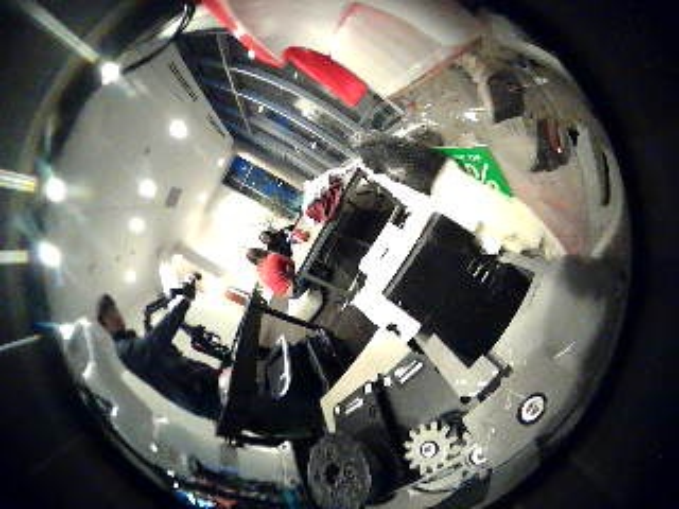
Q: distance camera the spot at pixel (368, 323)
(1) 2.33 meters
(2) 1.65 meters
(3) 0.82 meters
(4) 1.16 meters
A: 4
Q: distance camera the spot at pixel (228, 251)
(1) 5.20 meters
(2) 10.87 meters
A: 1
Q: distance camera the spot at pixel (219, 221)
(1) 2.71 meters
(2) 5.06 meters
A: 2
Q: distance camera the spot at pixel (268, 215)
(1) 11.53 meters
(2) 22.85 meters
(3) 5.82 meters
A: 3
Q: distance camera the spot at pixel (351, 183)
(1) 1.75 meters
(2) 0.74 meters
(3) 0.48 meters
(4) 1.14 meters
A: 4
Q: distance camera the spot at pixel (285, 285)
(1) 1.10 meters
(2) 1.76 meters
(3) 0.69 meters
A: 2
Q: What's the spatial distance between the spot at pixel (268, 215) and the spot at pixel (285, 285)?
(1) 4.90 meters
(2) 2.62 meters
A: 1
